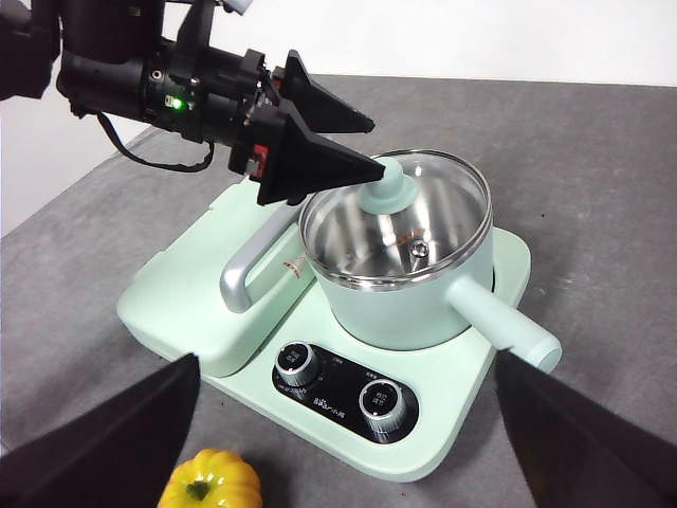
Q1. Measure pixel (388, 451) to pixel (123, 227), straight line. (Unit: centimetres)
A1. around 56.7 cm

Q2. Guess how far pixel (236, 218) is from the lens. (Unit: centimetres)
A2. around 52.3 cm

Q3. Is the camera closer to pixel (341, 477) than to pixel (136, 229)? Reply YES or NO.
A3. YES

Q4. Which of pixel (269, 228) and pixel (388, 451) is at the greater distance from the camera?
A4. pixel (269, 228)

